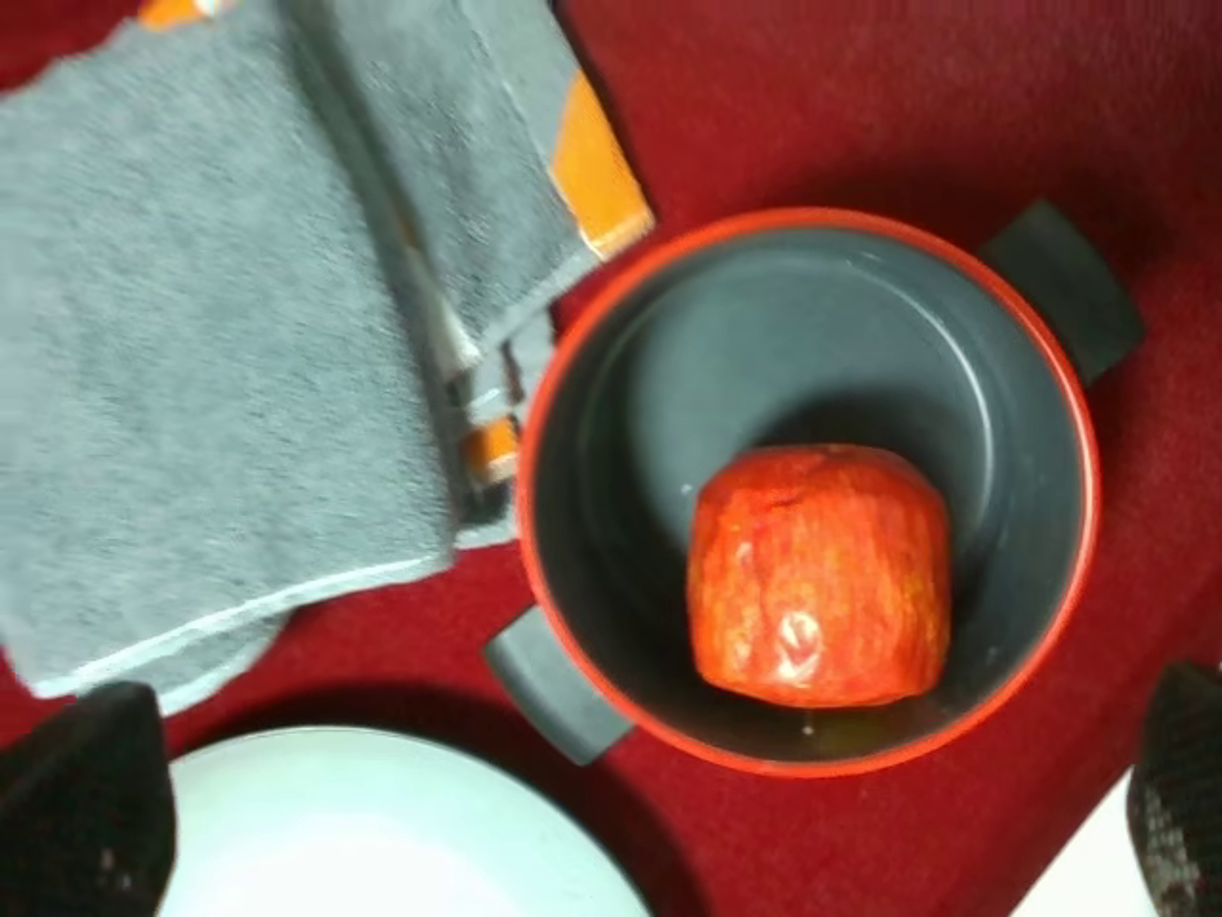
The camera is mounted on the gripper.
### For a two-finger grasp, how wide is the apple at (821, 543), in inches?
Around 2.6 in

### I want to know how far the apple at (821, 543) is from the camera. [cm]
Around 28.5 cm

